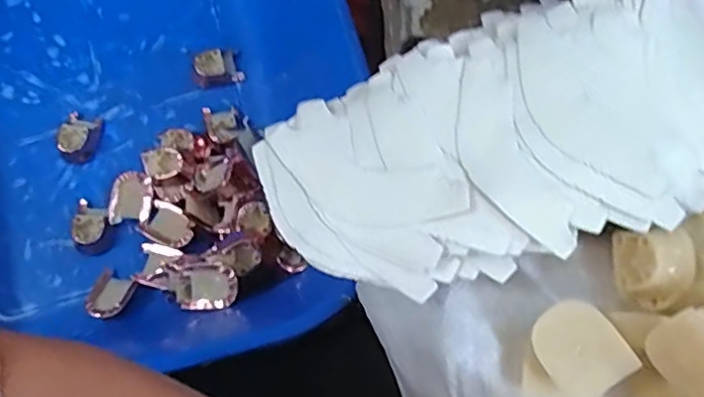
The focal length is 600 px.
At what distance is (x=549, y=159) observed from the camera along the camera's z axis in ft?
1.050

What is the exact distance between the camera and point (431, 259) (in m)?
0.320

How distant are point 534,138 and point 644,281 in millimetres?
91

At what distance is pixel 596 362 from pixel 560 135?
0.118 meters

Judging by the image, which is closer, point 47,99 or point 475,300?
point 475,300

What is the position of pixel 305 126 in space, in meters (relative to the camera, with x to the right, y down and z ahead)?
(-0.027, -0.041, 0.348)

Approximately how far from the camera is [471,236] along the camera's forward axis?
31.5 cm

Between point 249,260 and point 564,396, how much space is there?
1.003 feet

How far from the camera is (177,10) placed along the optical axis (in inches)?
27.30

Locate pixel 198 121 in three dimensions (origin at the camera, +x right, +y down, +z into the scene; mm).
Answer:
(-165, -83, 649)

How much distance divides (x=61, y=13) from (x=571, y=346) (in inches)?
25.73

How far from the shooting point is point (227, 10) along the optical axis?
2.294ft

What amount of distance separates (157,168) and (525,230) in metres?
0.403

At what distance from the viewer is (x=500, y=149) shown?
12.75 inches

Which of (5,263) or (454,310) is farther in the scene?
(5,263)

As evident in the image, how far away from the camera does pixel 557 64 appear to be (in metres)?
0.335

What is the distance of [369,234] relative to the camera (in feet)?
1.086

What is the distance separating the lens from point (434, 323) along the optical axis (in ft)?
1.095

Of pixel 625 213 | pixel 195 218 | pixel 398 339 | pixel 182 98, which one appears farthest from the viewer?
pixel 182 98

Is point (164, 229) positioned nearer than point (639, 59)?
No

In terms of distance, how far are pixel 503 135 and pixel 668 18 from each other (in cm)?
12.1

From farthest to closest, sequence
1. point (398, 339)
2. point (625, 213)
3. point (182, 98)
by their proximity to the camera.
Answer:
point (182, 98)
point (398, 339)
point (625, 213)

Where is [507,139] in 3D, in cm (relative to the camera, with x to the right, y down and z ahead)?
(8.4, -3.2, 32.6)
